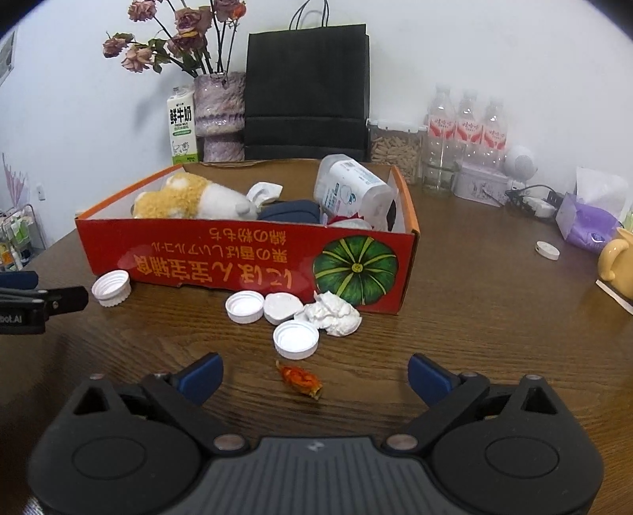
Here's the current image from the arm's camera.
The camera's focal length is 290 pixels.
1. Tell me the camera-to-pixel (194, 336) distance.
20.3 centimeters.
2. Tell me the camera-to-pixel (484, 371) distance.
17.6 centimeters.
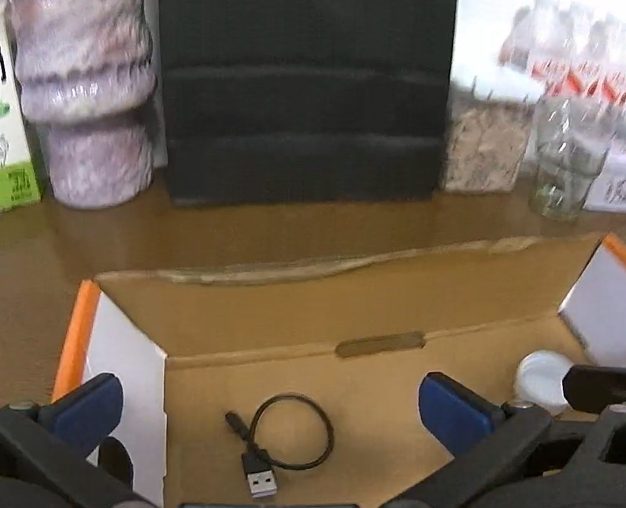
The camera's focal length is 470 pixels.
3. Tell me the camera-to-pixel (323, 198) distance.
44.2 centimeters.
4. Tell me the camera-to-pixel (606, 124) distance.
50.1 centimeters.
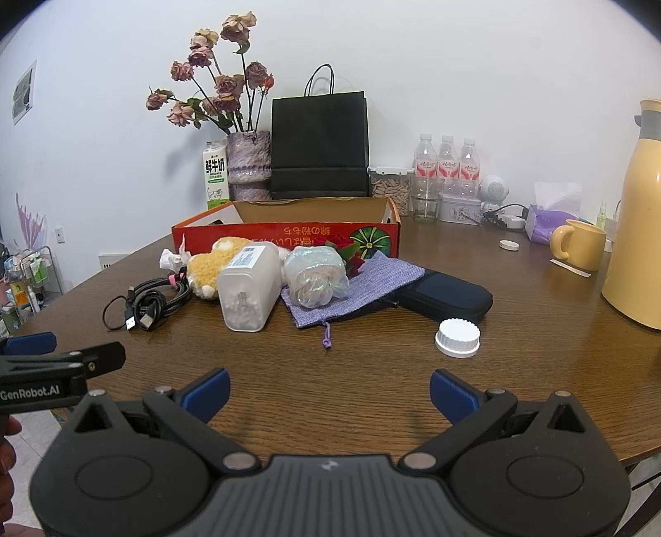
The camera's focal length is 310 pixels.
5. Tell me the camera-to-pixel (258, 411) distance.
19.9 centimeters.
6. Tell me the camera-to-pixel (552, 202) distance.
55.3 centimeters.
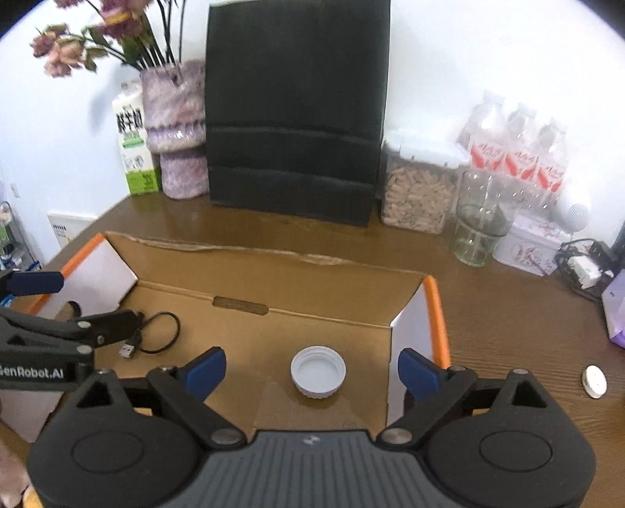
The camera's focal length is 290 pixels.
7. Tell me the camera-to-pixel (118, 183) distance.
62.1 centimeters.
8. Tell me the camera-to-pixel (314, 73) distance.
28.8 centimeters.
